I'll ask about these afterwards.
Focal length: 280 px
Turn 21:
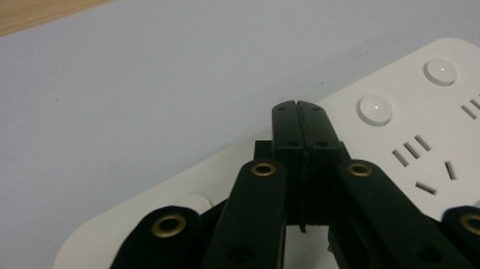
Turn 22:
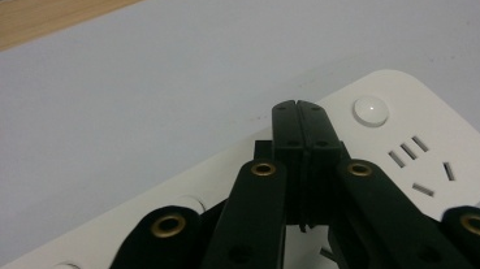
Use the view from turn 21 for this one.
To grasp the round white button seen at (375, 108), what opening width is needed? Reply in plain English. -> Around 16 millimetres across.
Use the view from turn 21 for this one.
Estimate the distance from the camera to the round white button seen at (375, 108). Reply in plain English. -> Somewhere near 122 millimetres.
